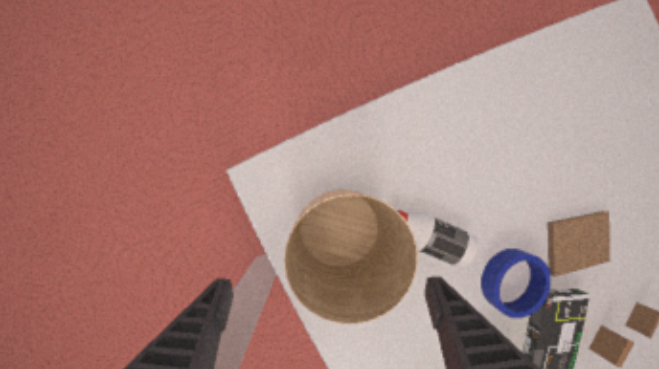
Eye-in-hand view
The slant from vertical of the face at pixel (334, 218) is 90°.
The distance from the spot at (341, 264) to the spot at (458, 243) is 15.8 centimeters.
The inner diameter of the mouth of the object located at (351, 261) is 11.3 centimeters.
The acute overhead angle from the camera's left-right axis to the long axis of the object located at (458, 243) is 24°.
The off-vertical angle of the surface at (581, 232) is 90°.
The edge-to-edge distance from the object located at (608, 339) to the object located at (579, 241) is 12.2 centimeters.
